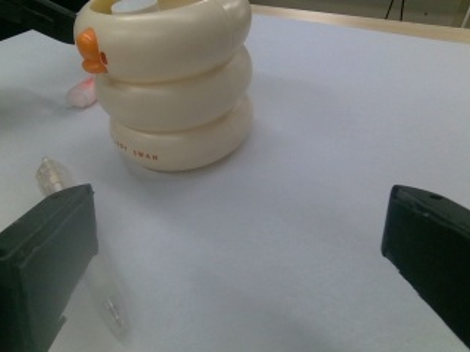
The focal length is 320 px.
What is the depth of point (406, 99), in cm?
24.8
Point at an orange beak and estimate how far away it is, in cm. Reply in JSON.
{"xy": [88, 50], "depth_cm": 15.8}
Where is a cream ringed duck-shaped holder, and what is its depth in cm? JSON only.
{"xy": [171, 81], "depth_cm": 16.8}
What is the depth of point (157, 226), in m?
0.18
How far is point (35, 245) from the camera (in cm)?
6.4
